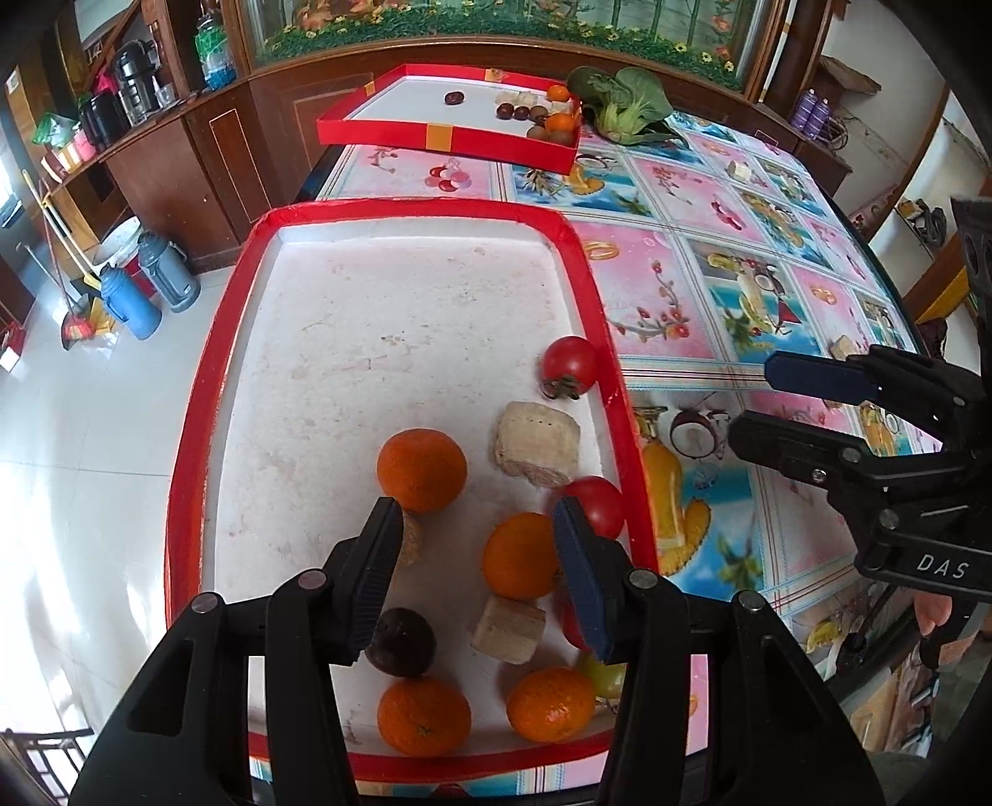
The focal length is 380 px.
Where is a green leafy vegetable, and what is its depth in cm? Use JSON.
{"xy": [628, 105], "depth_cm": 30.5}
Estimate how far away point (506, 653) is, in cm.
12.1
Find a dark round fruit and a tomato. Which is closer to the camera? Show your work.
Dark round fruit: at (401, 650), depth ≈ 11.5 cm
Tomato: at (570, 359), depth ≈ 17.6 cm
Compare the depths: 11.5 < 17.6
Answer: dark round fruit
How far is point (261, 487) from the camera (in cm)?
15.8
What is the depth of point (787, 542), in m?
0.163
